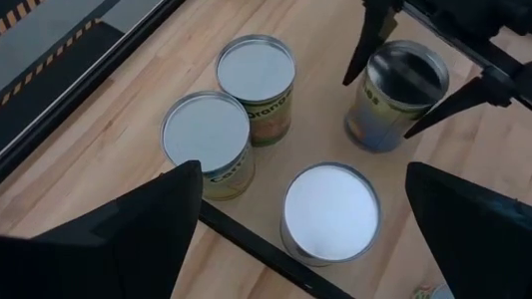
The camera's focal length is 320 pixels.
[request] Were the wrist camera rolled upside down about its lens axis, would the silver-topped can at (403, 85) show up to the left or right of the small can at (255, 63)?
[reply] left
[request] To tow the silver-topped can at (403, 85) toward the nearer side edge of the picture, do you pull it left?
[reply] no
